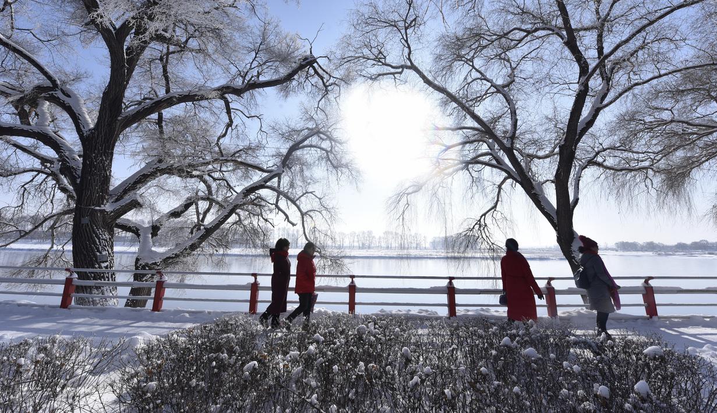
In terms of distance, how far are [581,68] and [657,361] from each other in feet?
32.9

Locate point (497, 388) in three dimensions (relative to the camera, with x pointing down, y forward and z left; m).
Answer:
(1.54, 2.72, -1.17)

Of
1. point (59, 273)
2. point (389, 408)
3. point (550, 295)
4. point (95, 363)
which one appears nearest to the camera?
point (389, 408)

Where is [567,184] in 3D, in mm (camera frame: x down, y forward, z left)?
(-670, 9898, -6397)

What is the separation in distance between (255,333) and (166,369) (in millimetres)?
1478

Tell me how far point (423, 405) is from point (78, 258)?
34.3 ft

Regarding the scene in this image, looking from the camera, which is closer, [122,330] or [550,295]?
[122,330]

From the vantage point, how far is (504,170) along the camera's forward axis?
36.2ft

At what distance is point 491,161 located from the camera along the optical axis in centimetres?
1168

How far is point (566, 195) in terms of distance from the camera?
9.84 m

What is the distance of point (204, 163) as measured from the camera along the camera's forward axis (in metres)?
10.7

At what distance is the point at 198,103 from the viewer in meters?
13.2

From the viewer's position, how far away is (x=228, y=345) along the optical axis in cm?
384

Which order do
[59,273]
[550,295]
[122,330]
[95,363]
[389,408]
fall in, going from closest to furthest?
[389,408] → [95,363] → [122,330] → [550,295] → [59,273]

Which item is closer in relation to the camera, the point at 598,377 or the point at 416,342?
the point at 598,377

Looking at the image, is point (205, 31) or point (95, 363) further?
point (205, 31)

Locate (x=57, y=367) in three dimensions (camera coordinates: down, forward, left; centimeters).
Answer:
(153, 305, 285)

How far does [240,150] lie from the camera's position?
12578 millimetres

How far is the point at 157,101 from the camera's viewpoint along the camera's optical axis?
1027cm

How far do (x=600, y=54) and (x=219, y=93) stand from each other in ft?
40.1

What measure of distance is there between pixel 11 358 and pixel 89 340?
170 centimetres

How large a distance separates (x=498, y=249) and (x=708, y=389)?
27.3 ft

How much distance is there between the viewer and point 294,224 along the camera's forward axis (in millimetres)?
13109
